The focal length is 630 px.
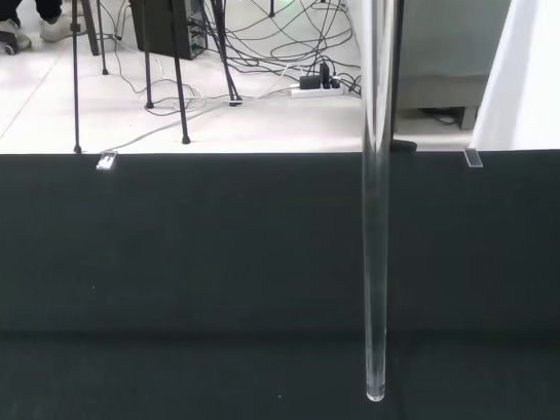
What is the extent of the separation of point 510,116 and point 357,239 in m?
0.965

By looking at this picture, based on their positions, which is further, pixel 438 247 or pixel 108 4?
pixel 108 4

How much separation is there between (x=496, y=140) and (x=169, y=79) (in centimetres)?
152.0

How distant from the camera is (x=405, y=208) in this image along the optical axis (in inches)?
30.06

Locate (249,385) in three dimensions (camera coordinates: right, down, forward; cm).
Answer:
(-2.7, 15.5, 55.1)

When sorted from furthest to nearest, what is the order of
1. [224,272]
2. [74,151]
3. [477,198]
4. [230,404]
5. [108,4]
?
[108,4] > [74,151] > [477,198] > [224,272] > [230,404]

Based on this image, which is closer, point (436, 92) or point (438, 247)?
point (438, 247)

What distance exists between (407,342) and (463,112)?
6.035 feet

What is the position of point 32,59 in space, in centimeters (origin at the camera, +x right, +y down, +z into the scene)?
(-108.6, -66.3, 281.1)

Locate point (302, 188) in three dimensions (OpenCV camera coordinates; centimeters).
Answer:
(2.9, -2.8, 80.2)

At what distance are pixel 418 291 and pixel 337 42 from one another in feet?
8.071

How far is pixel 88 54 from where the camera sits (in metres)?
2.858

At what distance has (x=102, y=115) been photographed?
7.911 ft

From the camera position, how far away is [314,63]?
2.764 metres

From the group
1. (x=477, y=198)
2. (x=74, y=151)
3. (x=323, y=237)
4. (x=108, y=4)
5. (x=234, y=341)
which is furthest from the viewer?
(x=108, y=4)

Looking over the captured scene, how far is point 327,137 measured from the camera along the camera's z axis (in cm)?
229.1

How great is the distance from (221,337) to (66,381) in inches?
5.57

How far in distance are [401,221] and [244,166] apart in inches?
8.97

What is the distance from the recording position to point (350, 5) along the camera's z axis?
297.6 centimetres

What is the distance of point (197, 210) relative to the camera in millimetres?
764

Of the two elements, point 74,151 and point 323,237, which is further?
point 74,151

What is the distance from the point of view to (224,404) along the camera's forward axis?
536 millimetres

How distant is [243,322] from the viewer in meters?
0.611
